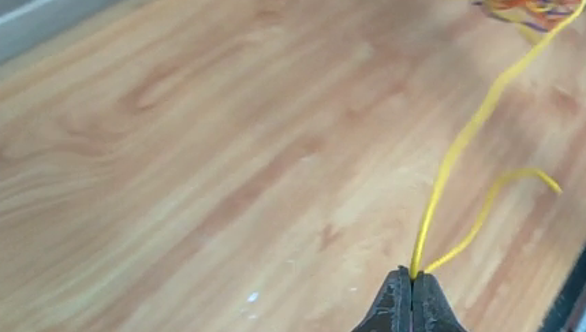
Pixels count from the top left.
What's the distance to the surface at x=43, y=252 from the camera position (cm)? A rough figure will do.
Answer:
Looks like 37 cm.
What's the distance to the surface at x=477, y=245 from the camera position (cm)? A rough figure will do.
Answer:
Looks like 51 cm.
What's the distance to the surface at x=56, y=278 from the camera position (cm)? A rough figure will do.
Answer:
Looks like 37 cm.
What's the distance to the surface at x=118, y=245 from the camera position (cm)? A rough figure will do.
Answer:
Looks like 39 cm.
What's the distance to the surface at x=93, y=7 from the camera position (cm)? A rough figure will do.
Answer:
Looks like 41 cm.
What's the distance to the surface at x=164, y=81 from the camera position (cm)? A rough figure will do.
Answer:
Looks like 44 cm.
